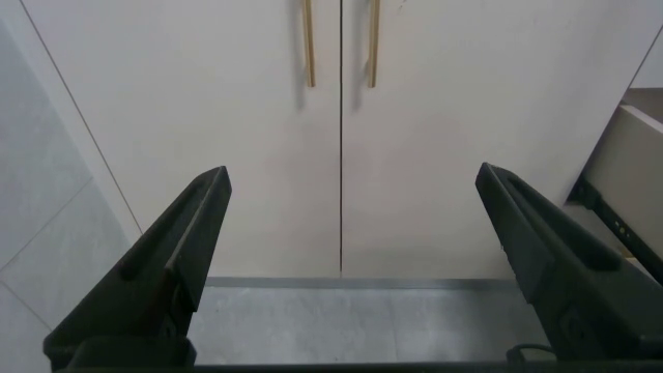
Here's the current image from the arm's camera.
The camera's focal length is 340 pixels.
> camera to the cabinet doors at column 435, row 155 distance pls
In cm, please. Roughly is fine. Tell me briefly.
From the lens, the cabinet doors at column 435, row 155 is about 55 cm away.
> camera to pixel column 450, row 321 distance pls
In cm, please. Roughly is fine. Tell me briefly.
From the lens, pixel column 450, row 321 is about 78 cm away.
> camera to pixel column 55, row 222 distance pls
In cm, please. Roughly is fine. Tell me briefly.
From the lens, pixel column 55, row 222 is about 52 cm away.
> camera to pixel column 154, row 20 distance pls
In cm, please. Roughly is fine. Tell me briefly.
From the lens, pixel column 154, row 20 is about 43 cm away.
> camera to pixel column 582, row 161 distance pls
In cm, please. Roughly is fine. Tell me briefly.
From the lens, pixel column 582, row 161 is about 55 cm away.
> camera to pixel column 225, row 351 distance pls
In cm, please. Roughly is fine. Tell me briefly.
From the lens, pixel column 225, row 351 is about 74 cm away.
